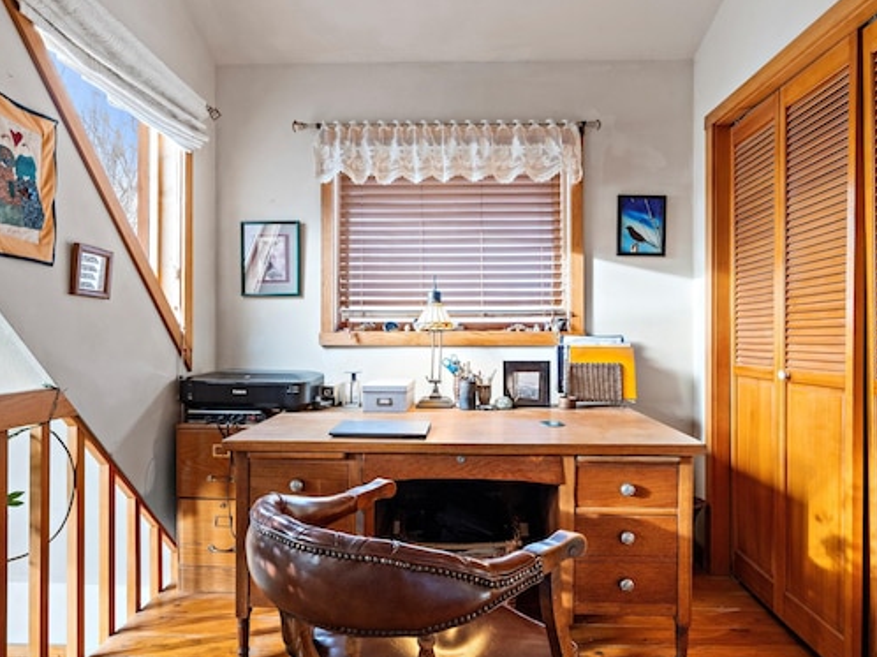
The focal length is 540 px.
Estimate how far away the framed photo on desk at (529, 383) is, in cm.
257.0
